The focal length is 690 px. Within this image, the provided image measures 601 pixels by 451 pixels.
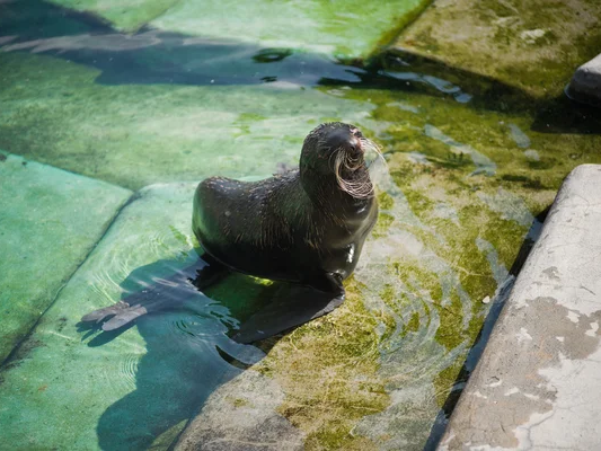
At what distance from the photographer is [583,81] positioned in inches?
216

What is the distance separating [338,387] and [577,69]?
357cm

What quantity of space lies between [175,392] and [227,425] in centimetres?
51

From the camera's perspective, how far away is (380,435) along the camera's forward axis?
3.19 m

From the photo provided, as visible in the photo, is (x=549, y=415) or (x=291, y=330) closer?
(x=549, y=415)

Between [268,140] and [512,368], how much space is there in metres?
3.09

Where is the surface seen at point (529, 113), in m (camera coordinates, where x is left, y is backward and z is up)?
(-1.86, -5.59, 0.91)

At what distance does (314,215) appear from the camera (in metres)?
3.85

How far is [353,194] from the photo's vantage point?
12.1 feet

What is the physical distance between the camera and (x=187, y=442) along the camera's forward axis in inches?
126

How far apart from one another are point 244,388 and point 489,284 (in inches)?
60.8

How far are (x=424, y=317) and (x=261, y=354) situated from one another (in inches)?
36.5

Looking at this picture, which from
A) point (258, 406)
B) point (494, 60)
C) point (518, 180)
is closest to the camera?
point (258, 406)

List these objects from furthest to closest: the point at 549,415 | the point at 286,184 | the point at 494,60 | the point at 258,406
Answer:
the point at 494,60, the point at 286,184, the point at 258,406, the point at 549,415

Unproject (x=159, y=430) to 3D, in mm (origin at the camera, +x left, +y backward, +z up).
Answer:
(710, -3473, -1031)

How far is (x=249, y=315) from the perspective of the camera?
406cm

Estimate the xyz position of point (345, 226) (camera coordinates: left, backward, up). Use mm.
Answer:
(-249, -3799, -3)

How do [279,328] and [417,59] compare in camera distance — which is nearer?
[279,328]

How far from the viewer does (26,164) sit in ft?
18.4

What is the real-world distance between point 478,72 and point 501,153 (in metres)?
1.16

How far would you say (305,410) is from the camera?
11.0 feet

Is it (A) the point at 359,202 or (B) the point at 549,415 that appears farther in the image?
(A) the point at 359,202

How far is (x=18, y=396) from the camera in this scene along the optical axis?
147 inches
